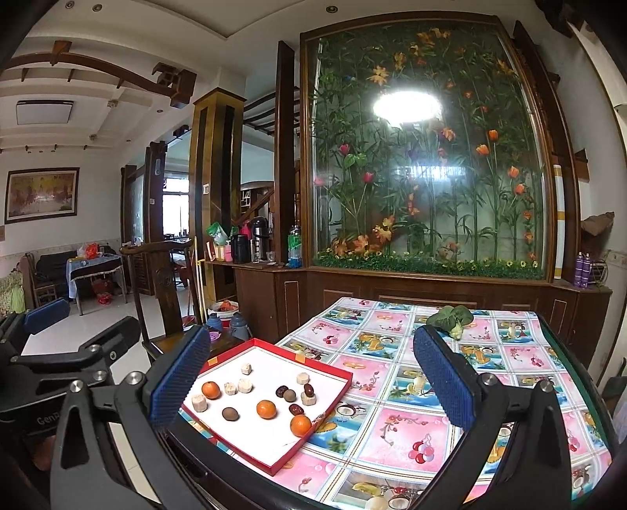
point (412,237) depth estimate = 1512 mm
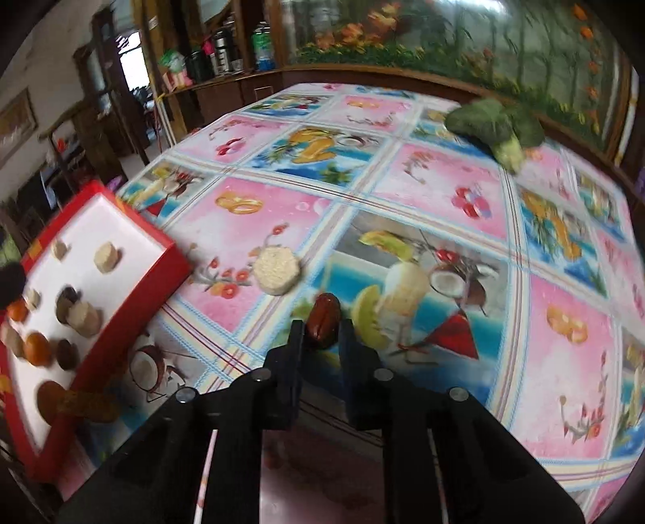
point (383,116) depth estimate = 325 mm
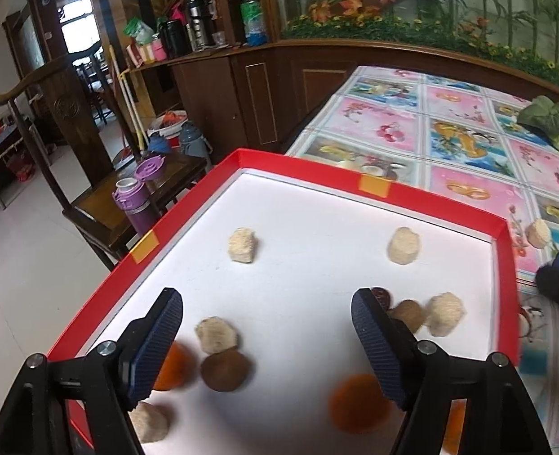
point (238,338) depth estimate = 161 mm
